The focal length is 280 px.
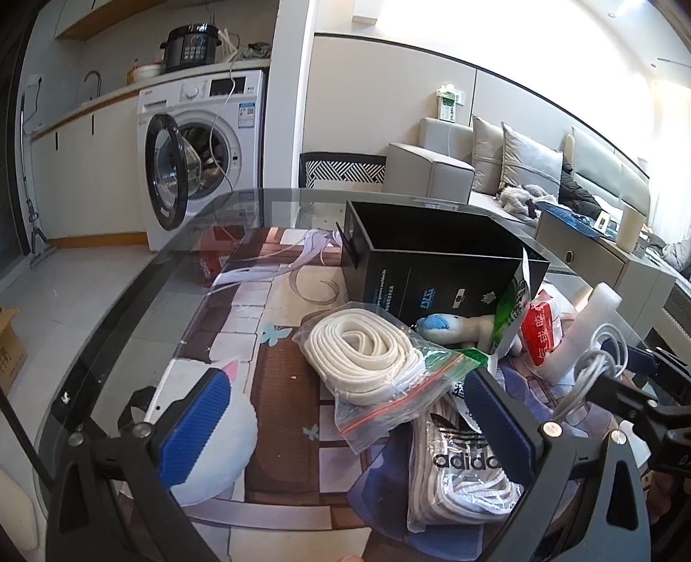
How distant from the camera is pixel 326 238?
1.234 feet

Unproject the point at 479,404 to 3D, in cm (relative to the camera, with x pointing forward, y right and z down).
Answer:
(9.3, 5.3, 4.8)

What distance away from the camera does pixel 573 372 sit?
0.607ft

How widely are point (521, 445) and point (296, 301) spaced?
8.48 inches

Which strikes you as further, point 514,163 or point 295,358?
point 514,163

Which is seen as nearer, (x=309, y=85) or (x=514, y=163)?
(x=514, y=163)

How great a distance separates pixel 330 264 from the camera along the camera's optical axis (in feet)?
1.027

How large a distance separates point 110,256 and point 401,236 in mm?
1654

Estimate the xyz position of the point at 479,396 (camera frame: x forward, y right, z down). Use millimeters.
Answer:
(94, 53, 45)

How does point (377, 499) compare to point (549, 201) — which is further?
point (549, 201)

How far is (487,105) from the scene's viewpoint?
4.582ft

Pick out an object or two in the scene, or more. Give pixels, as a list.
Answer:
- bagged white rope [363, 350]

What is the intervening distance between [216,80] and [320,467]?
126.4 cm

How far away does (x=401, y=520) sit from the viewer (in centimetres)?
9.9

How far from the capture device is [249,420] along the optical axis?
143mm

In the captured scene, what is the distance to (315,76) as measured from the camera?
4.273 ft

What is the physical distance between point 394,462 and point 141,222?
165.4 centimetres

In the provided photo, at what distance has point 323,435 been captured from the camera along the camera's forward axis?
142 millimetres
